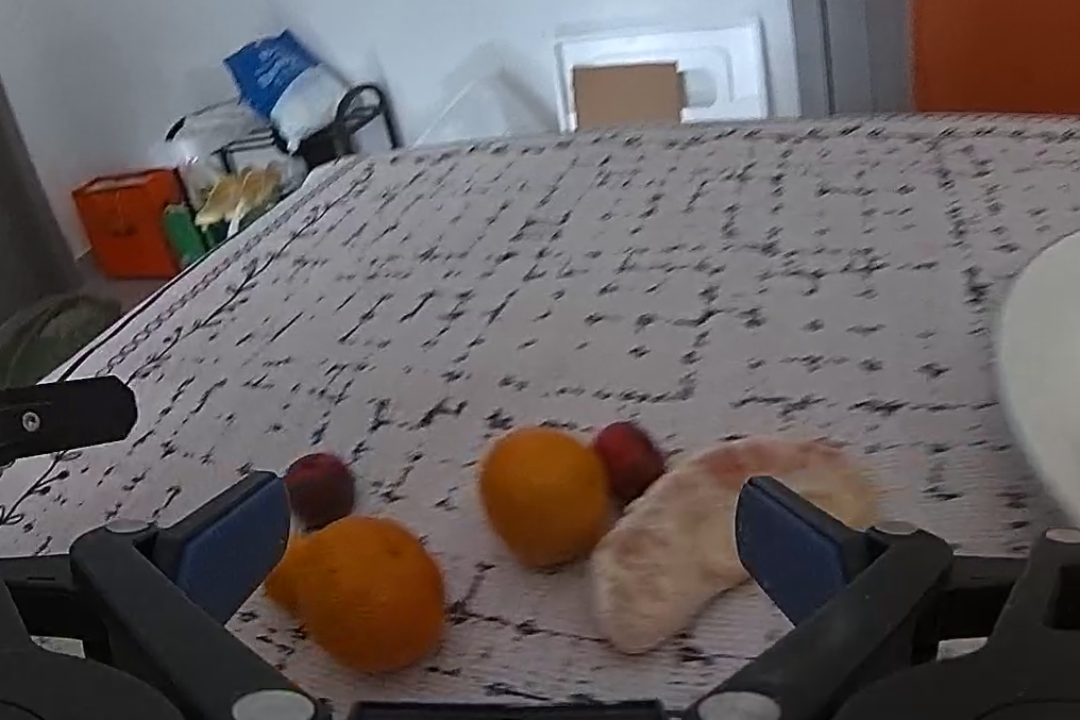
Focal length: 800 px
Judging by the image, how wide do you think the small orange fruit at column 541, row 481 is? 1.4 in
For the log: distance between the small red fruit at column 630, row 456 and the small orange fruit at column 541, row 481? 1.3 in
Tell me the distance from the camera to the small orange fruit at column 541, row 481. 8.2 in
